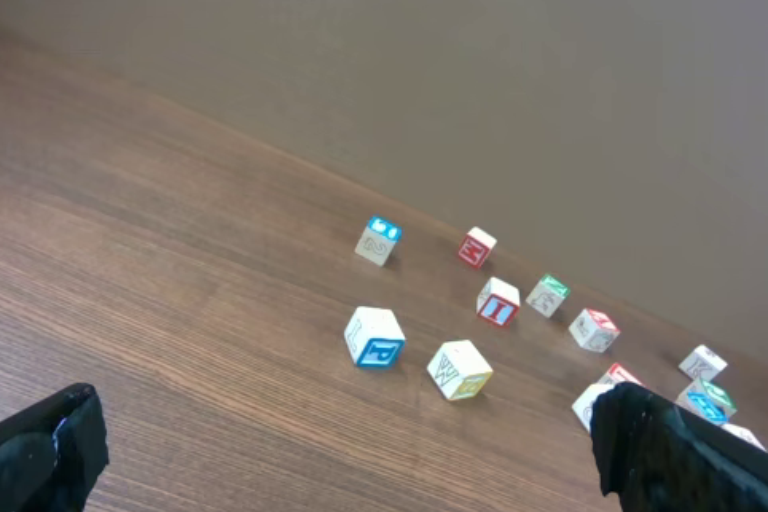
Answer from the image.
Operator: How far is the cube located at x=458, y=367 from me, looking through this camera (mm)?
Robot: 367 mm
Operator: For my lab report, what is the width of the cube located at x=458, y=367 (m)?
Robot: 0.039 m
